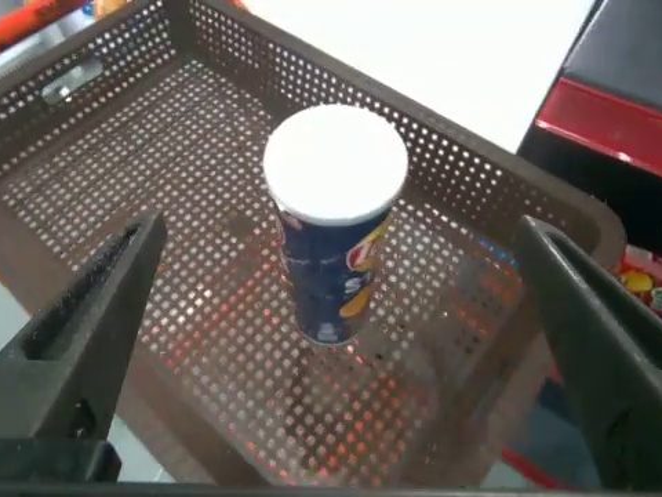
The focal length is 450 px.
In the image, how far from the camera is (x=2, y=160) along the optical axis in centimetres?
43.9

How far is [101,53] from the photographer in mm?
465

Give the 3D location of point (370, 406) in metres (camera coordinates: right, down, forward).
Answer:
(0.032, 0.133, 0.380)

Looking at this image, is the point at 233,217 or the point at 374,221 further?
the point at 233,217

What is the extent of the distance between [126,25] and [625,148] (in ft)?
1.622

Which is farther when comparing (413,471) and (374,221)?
(413,471)

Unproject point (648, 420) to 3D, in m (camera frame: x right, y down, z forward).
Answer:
(0.052, 0.028, 0.077)

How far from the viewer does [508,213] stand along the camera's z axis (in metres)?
0.421

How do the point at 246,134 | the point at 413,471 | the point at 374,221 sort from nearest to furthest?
the point at 374,221, the point at 413,471, the point at 246,134

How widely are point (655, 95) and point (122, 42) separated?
503 millimetres

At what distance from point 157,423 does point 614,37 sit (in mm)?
482

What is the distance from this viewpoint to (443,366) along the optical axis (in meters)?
0.397

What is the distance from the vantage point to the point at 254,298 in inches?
16.58

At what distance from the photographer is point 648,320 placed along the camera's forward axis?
0.297 ft

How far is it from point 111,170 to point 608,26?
1.633ft

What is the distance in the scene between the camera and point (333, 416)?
1.229 ft

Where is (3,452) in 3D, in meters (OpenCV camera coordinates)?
(-0.045, 0.028, 0.059)

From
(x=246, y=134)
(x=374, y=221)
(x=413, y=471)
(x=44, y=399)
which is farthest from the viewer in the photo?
(x=246, y=134)

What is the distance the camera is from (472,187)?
428 mm

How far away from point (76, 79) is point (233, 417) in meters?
0.380

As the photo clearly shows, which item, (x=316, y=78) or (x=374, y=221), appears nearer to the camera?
(x=374, y=221)

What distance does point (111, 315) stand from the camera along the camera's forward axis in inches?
3.50

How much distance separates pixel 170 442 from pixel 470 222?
1.072 feet
